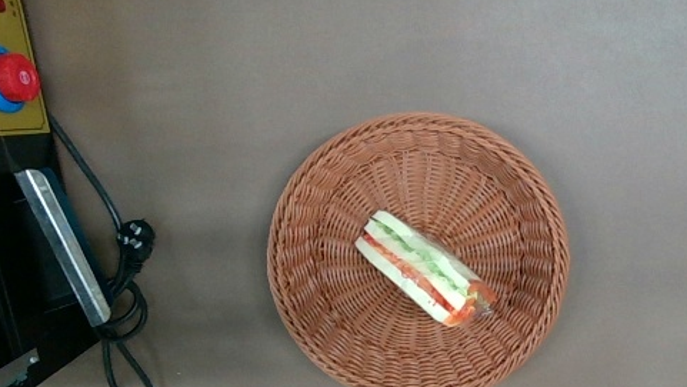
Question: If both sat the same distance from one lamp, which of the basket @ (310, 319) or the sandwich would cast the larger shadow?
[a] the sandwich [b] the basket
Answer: [b] the basket

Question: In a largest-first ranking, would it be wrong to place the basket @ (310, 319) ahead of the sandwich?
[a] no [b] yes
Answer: [a] no

